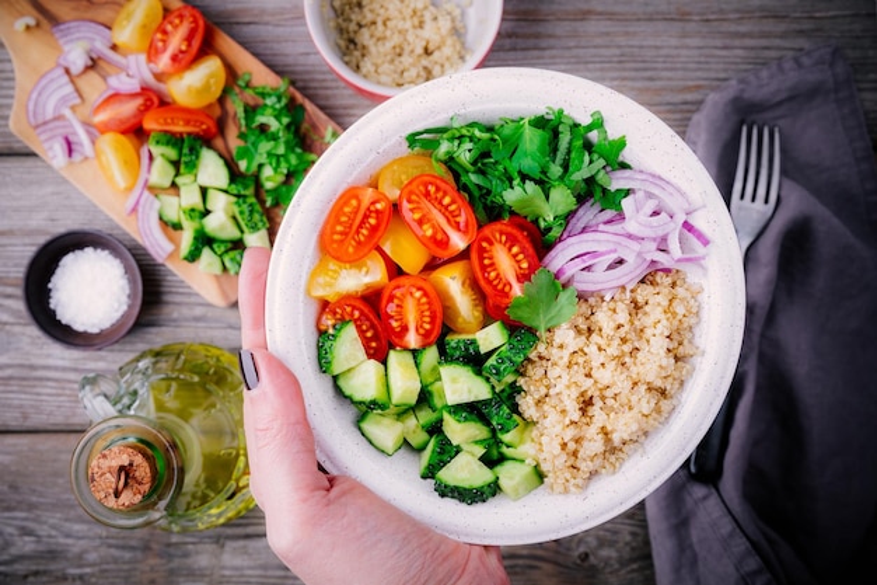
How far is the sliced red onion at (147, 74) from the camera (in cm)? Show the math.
Edge pixels: (134, 53), (166, 101)
Actual size ≈ 3.2 cm
Size in pixels = √((166 − 134)² + (101 − 53)²) = 58 px
Focal length ≈ 920 px
Distance from the camera = focal length × actual size / size in pixels = 920 × 3.2 / 58 = 50.8 cm
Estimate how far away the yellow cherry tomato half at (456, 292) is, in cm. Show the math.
Edge pixels: (447, 263), (474, 333)
Actual size ≈ 3.4 cm
Size in pixels = √((474 − 447)² + (333 − 263)²) = 75 px
Distance from the camera = focal length × actual size / size in pixels = 920 × 3.4 / 75 = 41.7 cm
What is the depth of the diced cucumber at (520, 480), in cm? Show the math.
Edge pixels: (498, 486), (536, 467)
Actual size ≈ 1.9 cm
Size in pixels = √((536 − 498)² + (486 − 467)²) = 42 px
Distance from the camera = focal length × actual size / size in pixels = 920 × 1.9 / 42 = 41.6 cm
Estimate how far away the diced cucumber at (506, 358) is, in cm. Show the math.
Edge pixels: (487, 378), (534, 332)
Actual size ≈ 2.8 cm
Size in pixels = √((534 − 487)² + (378 − 332)²) = 66 px
Distance from the camera = focal length × actual size / size in pixels = 920 × 2.8 / 66 = 39.0 cm
